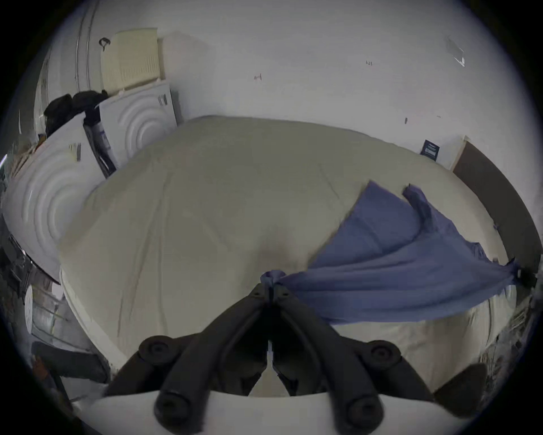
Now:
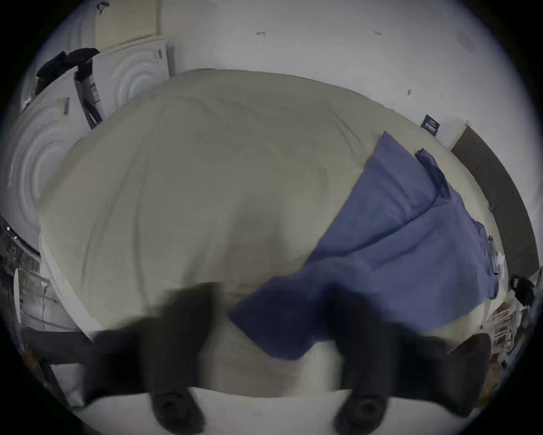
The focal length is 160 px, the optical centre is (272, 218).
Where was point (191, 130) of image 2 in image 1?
[196, 216]
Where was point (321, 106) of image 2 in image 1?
[312, 170]
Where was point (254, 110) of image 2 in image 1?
[249, 191]
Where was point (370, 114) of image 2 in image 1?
[364, 163]
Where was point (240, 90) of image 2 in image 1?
[239, 159]
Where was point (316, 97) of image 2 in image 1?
[309, 156]
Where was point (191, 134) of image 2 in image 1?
[196, 221]
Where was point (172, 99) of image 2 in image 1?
[179, 167]
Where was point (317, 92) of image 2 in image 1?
[312, 147]
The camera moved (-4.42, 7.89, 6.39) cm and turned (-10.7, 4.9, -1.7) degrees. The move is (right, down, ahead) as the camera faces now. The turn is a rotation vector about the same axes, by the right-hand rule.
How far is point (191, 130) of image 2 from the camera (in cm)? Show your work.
Same point in image 1: (196, 216)
Lens distortion: too large to triangulate
Depth ≈ 21.3 cm
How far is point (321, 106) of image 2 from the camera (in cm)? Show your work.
Same point in image 1: (312, 170)
Lens distortion: too large to triangulate
Depth ≈ 32.3 cm
